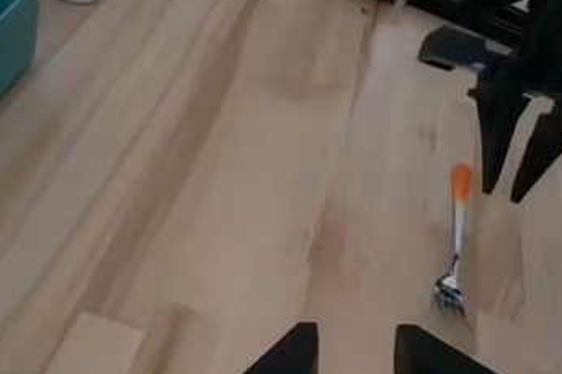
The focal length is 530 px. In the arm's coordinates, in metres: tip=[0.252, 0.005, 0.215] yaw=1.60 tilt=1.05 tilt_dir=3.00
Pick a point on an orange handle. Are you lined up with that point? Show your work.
Orange handle: pixel (459, 183)
Where the gripper would land if lowered straight down: below the picture
Offset right in the picture: about 0.193 m
Offset up in the picture: about 0.322 m
Picture right, in the arm's axes = (cos(yaw), sin(yaw)) = (cos(1.60), sin(1.60)) = (-0.029, 1.000)
Picture up, in the arm's axes = (-sin(yaw), cos(yaw)) = (-1.000, -0.029)
Move = offset right * picture right + offset up * picture up = 0.193 * (-0.029, 1.000) + 0.322 * (-1.000, -0.029) = (-0.328, 0.184) m
Target = tip + move = (0.252, 0.005) + (-0.328, 0.184) = (-0.076, 0.189) m
Length of the move = sqrt((-0.328)^2 + 0.184^2) = 0.376 m
Lined up (within 0.02 m)? 0.376 >= 0.02, so no
